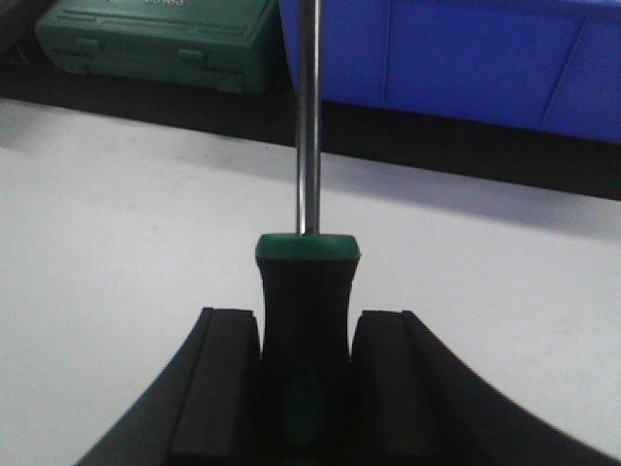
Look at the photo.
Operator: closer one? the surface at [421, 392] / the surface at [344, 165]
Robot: the surface at [421, 392]
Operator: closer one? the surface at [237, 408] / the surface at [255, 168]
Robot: the surface at [237, 408]
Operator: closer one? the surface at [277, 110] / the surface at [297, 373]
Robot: the surface at [297, 373]
